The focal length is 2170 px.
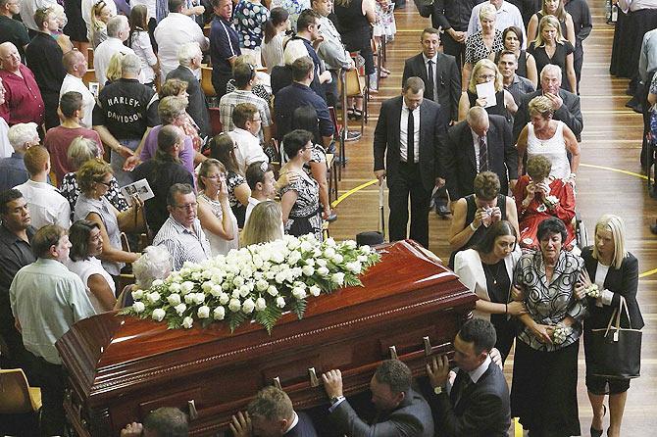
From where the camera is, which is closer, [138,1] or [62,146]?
[62,146]

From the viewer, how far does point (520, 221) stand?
14445 mm

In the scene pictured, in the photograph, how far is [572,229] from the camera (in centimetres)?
1453

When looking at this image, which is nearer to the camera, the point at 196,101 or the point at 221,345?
the point at 221,345

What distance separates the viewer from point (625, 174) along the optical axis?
65.7 feet

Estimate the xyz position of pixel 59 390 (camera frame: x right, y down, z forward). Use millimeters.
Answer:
(-1370, 876, 11031)

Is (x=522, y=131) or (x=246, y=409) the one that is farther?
(x=522, y=131)

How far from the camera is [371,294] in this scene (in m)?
9.75

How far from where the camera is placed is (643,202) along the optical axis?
18.7 m

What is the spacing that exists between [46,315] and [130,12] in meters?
9.83

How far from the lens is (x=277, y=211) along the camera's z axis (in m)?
11.6

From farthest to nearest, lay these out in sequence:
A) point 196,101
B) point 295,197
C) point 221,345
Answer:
point 196,101, point 295,197, point 221,345

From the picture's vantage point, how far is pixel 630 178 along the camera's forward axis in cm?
1983

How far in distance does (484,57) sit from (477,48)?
18 centimetres

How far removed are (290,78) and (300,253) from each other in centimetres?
814

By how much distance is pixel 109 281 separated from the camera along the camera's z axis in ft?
37.4

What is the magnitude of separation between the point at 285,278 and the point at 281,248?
0.50 m

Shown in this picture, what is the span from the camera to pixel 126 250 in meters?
13.3

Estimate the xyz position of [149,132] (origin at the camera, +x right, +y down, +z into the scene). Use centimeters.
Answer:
(-123, -59, 1484)

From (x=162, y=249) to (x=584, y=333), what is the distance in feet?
7.83

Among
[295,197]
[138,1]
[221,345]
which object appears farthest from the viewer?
[138,1]

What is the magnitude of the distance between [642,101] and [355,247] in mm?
10683

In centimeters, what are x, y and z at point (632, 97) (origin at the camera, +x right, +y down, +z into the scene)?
(343, -136, 2441)
